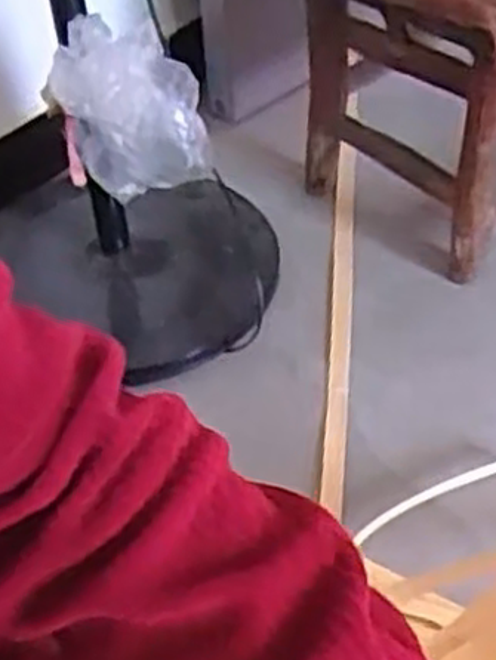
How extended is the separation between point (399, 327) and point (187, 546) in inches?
34.34

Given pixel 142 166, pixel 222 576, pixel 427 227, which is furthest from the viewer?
pixel 427 227

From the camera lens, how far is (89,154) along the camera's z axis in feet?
3.571

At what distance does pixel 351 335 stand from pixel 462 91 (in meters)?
0.282

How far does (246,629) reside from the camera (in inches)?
12.83

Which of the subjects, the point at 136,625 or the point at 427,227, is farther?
the point at 427,227

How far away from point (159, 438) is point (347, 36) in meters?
0.909

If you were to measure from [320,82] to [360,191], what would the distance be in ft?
0.463

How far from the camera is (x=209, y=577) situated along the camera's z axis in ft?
1.096

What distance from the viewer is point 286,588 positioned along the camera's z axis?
0.328 metres

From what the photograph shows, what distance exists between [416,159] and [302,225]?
0.153 metres

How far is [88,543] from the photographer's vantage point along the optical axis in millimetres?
351

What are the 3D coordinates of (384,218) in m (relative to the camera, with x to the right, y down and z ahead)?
(0.166, -0.136, 1.300)

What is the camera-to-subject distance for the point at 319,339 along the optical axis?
115.4 centimetres

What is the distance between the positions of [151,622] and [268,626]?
0.042 meters

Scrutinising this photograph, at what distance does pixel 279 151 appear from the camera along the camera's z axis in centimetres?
147.6

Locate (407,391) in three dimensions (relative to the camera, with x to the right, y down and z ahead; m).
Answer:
(0.168, 0.066, 1.114)

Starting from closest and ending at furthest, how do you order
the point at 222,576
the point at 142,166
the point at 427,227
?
the point at 222,576, the point at 142,166, the point at 427,227

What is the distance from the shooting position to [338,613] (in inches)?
12.58

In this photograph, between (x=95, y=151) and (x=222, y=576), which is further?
(x=95, y=151)

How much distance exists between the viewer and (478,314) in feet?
3.901

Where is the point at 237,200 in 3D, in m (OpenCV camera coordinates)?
(-0.014, -0.156, 1.270)
